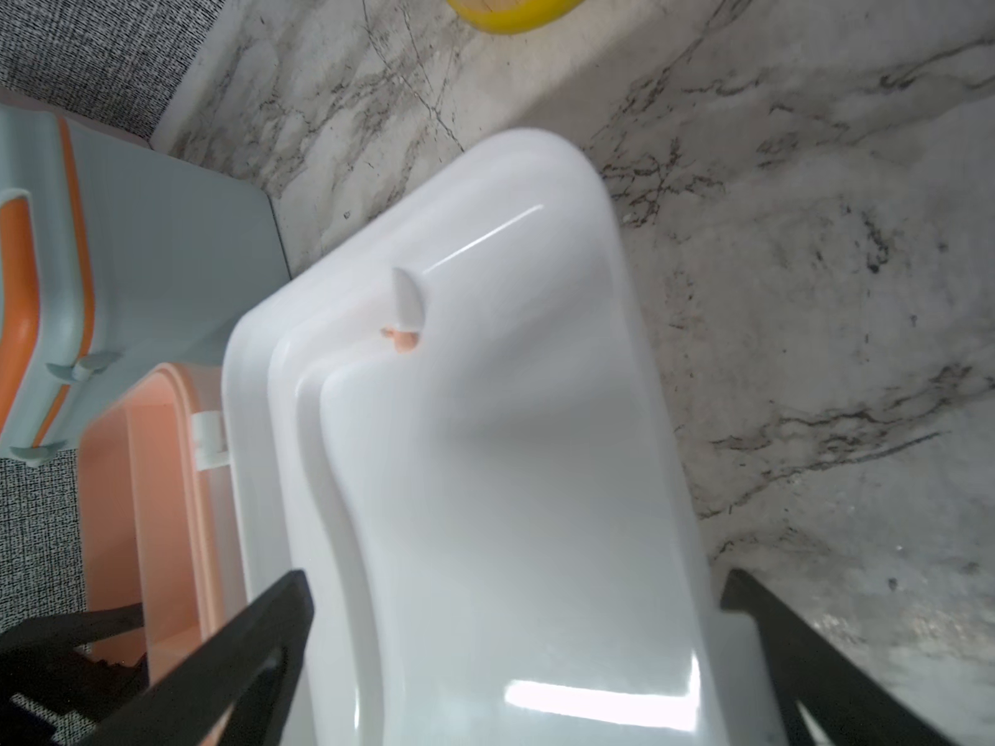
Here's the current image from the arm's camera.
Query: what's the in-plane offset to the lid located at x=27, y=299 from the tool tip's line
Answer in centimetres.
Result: left 26.0 cm, then up 1.7 cm
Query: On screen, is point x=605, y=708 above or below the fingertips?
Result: below
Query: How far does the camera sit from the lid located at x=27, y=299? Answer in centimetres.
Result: 22.0 cm
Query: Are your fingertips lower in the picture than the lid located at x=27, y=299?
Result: yes
